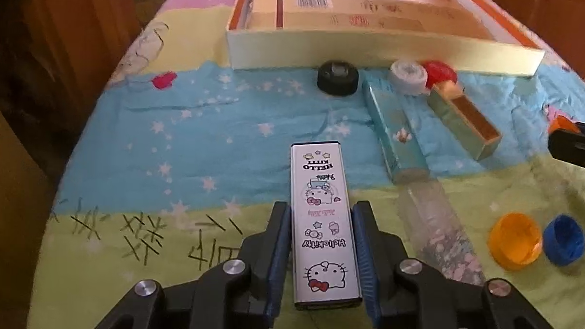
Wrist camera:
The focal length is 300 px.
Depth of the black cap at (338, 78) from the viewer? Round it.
0.20 meters.

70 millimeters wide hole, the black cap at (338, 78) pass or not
Yes.

